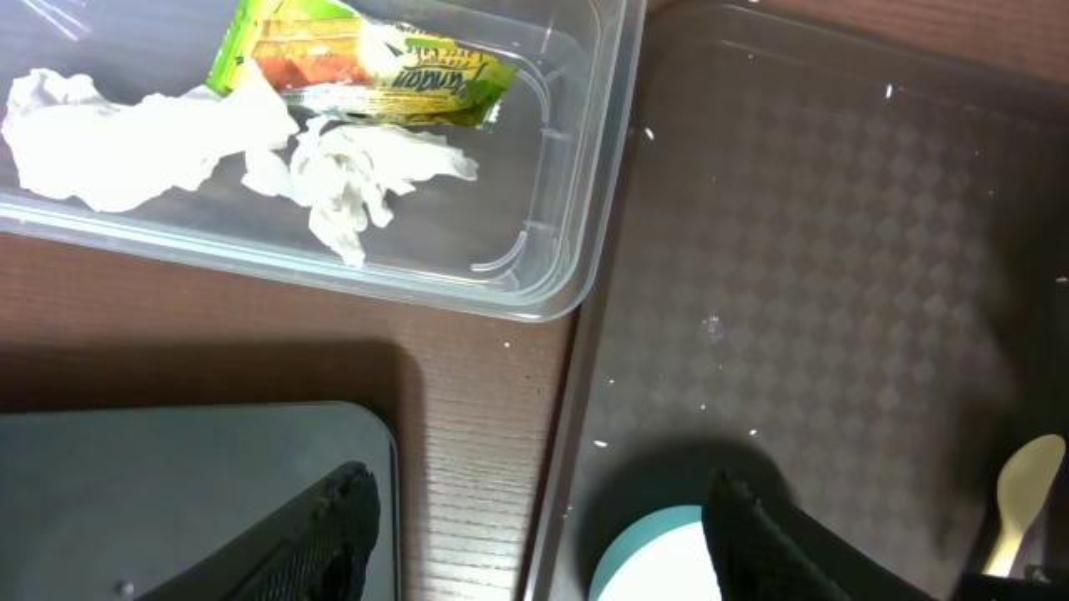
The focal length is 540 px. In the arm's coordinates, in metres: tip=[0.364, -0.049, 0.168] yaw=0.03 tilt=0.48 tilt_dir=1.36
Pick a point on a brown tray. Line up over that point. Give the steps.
Brown tray: at (822, 341)
Where the gripper would land: (493, 372)
Error right in the image: about 0.175 m
Error up in the image: about 0.016 m
Image right, in the arm's axes = (cos(yaw), sin(yaw)) = (cos(0.03), sin(0.03)) = (1.000, 0.030)
Image up, in the arm's axes = (-sin(yaw), cos(yaw)) = (-0.030, 1.000)
Move = error right * image right + error up * image up = 0.175 * (1.000, 0.030) + 0.016 * (-0.030, 1.000) = (0.175, 0.021) m
Target = tip + move = (0.364, -0.049) + (0.175, 0.021) = (0.539, -0.028) m
Distance to move = sqrt(0.175^2 + 0.021^2) = 0.176 m
Lined up before moving (within 0.02 m)? 0.176 >= 0.02, so no
